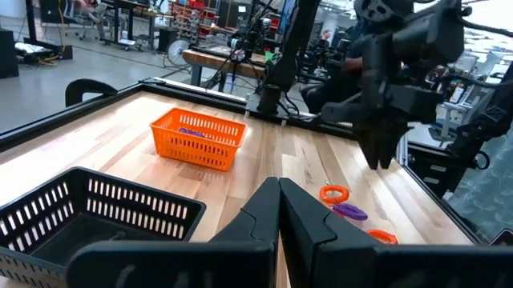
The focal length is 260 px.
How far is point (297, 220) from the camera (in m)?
0.074
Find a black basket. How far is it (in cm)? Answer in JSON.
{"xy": [90, 207], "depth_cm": 29.3}
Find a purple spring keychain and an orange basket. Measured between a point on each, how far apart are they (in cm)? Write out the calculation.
Purple spring keychain: pixel (348, 210), depth ≈ 39.8 cm
Orange basket: pixel (209, 151), depth ≈ 43.0 cm
Gap in the image plane ≈ 23.7 cm
Depth gap = 43.0 − 39.8 = 3.2 cm
Total distance = √(gap in the image plane² + depth gap²) = √(23.7² + 3.2²) = 23.9 cm
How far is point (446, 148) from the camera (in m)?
0.850
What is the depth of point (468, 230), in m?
0.445
